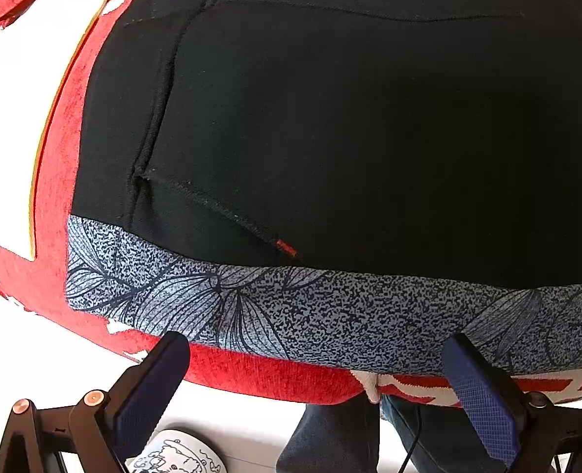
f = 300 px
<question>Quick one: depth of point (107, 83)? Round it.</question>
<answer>approximately 17 cm</answer>
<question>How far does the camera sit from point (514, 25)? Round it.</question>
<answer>approximately 13 cm</answer>
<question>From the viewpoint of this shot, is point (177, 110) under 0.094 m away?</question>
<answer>no</answer>
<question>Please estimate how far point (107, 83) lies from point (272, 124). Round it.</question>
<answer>approximately 14 cm</answer>
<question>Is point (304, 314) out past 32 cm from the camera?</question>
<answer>no</answer>
